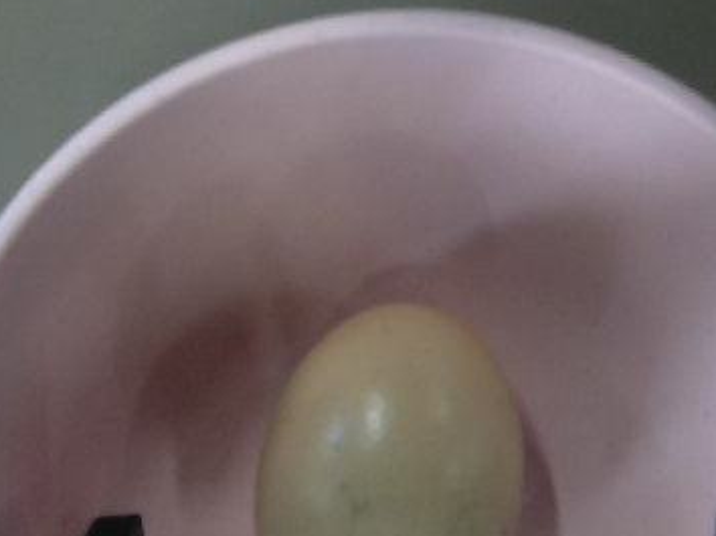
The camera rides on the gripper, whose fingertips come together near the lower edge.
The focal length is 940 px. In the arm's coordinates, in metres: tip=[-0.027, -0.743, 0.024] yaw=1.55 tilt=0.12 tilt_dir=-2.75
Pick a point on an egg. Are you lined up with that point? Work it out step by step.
Egg: at (391, 466)
Where the gripper would land: (421, 533)
Gap right in the picture: about -0.005 m
Gap up in the picture: about 0.015 m
Picture right, in the arm's axes = (cos(yaw), sin(yaw)) = (cos(1.55), sin(1.55)) = (0.021, 1.000)
Picture up, in the arm's axes = (-sin(yaw), cos(yaw)) = (-1.000, 0.021)
Move = gap right * picture right + gap up * picture up = -0.005 * (0.021, 1.000) + 0.015 * (-1.000, 0.021) = (-0.015, -0.005) m
Goal = tip + move = (-0.027, -0.743) + (-0.015, -0.005) = (-0.042, -0.748) m
Distance to move = sqrt((-0.015)^2 + (-0.005)^2) = 0.016 m
Lined up (within 0.02 m)? 0.016 < 0.02, so yes
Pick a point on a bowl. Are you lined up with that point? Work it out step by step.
Bowl: at (688, 330)
Where the gripper would land: (421, 533)
Gap right in the picture: about 0.042 m
Gap up in the picture: about 0.035 m
Picture right, in the arm's axes = (cos(yaw), sin(yaw)) = (cos(1.55), sin(1.55)) = (0.021, 1.000)
Picture up, in the arm's axes = (-sin(yaw), cos(yaw)) = (-1.000, 0.021)
Move = gap right * picture right + gap up * picture up = 0.042 * (0.021, 1.000) + 0.035 * (-1.000, 0.021) = (-0.034, 0.043) m
Goal = tip + move = (-0.027, -0.743) + (-0.034, 0.043) = (-0.061, -0.700) m
Distance to move = sqrt((-0.034)^2 + 0.043^2) = 0.055 m
Lined up (within 0.02 m)? 0.055 >= 0.02, so no
